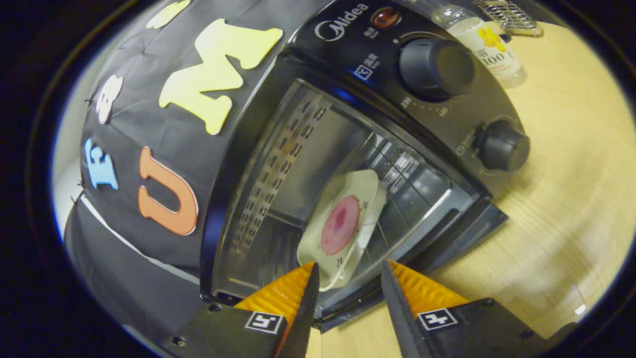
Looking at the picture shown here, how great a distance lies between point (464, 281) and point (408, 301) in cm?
9.3

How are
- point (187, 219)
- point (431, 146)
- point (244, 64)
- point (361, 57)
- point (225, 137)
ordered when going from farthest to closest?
point (187, 219)
point (225, 137)
point (244, 64)
point (431, 146)
point (361, 57)

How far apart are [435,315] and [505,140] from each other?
0.364ft

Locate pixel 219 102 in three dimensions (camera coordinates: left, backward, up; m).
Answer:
(0.247, -0.413, 0.210)

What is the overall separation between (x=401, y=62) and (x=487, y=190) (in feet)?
0.377

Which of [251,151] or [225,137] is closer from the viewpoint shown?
[251,151]

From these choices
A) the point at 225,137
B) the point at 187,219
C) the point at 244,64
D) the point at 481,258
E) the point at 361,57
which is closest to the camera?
the point at 361,57

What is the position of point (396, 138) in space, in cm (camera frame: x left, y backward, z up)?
(-3.8, -9.1, 2.3)

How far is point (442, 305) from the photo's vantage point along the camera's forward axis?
0.203ft

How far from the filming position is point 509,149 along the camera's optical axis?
2.76 inches

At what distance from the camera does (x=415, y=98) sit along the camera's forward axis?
7.3 cm

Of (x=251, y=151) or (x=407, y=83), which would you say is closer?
(x=407, y=83)

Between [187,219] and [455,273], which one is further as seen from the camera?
[187,219]

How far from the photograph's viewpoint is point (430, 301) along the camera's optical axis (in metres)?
0.068

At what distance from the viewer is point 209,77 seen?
380 millimetres

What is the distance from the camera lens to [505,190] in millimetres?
120

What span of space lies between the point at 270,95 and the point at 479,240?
17.2cm

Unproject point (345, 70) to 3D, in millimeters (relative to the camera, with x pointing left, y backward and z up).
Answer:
(-9, -67, 49)

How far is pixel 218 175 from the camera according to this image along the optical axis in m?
0.104

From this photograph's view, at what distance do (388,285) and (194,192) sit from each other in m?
0.593

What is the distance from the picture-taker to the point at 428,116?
0.077 meters

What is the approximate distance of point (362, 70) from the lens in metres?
0.067

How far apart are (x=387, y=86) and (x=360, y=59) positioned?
1.7cm
